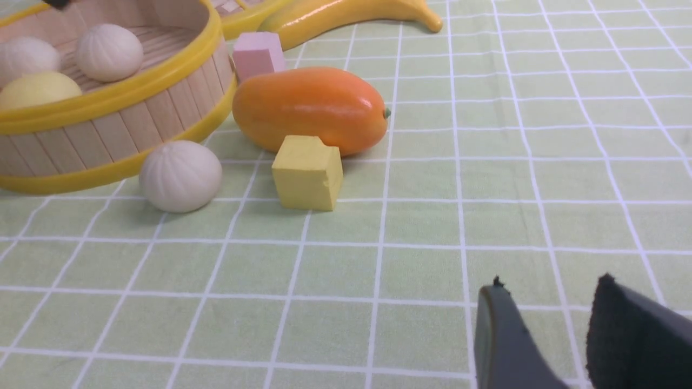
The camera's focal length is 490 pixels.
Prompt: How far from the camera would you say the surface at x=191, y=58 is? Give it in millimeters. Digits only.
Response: 358

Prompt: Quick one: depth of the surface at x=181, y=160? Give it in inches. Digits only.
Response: 12.5

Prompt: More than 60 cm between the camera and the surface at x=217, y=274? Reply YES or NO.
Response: NO

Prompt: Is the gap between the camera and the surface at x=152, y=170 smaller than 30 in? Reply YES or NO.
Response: YES

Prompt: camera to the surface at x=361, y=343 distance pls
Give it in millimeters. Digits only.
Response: 252

